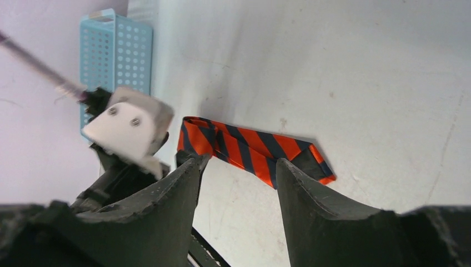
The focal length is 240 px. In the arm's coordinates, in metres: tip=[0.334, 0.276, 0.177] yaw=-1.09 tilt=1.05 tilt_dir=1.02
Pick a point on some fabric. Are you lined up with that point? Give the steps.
Fabric: pixel (249, 148)
Spot straight below the gripper: (336, 142)
Offset right in the picture: about -0.119 m
Offset up in the picture: about -0.012 m
Picture right, in the arm's axes = (cos(yaw), sin(yaw)) = (cos(-1.09), sin(-1.09)) = (0.462, -0.887)
Picture up, in the arm's axes = (-sin(yaw), cos(yaw)) = (0.887, 0.462)
Move = offset right * picture right + offset up * picture up = -0.119 * (0.462, -0.887) + (-0.012) * (0.887, 0.462) = (-0.066, 0.100) m
New position = tip + move = (0.334, 0.276) + (-0.066, 0.100) = (0.268, 0.376) m
Length of the move = sqrt((-0.066)^2 + 0.100^2) = 0.120 m
Lined up (within 0.02 m)? 0.120 >= 0.02, so no
